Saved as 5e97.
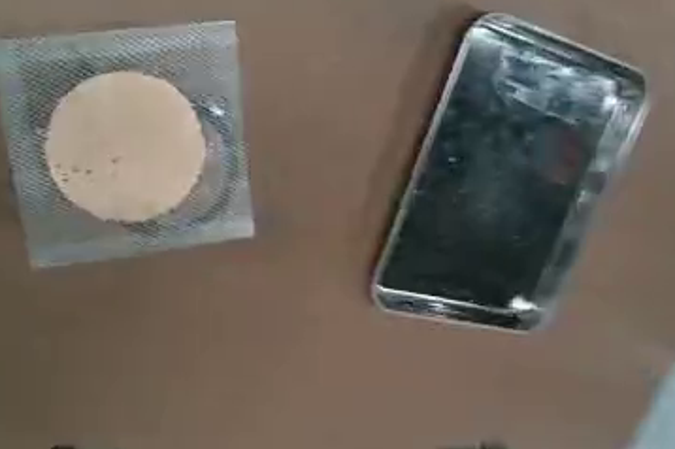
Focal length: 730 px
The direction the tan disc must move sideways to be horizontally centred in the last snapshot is right.
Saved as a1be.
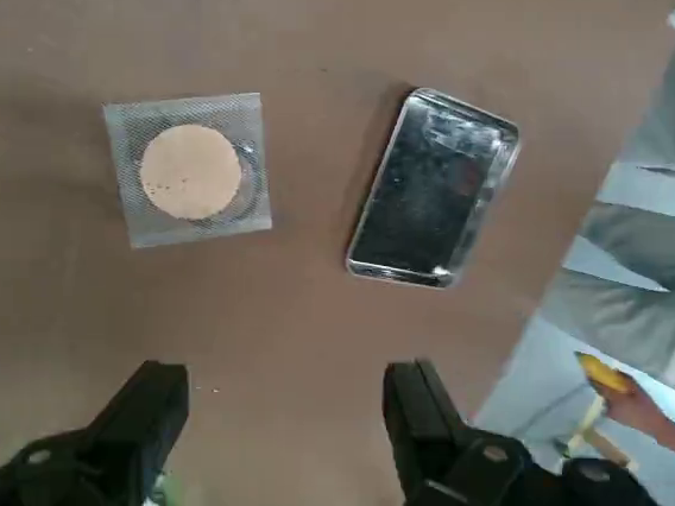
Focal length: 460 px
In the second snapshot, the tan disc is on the left.
